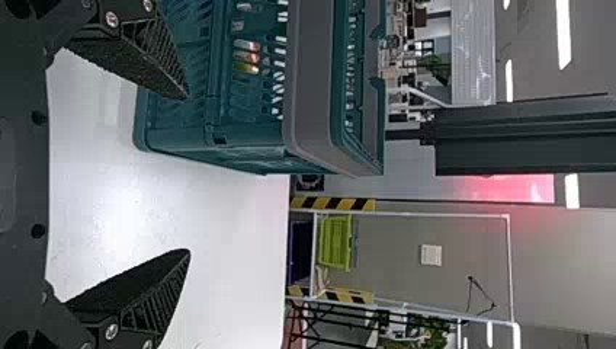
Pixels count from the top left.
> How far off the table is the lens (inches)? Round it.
The camera is at 12 in.
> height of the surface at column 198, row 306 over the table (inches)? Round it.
Its height is 0 in.
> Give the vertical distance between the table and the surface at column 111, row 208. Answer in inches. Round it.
Its height is 0 in.
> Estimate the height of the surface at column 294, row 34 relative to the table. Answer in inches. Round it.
It's 8 in up.
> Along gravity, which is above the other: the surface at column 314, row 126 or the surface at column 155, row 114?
It's the surface at column 314, row 126.
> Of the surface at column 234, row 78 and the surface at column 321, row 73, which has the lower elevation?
The surface at column 234, row 78 is lower.
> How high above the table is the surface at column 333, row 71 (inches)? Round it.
It's 9 in up.
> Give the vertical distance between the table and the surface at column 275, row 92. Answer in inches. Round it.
Its height is 7 in.
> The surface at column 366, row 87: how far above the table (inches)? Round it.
It's 8 in up.
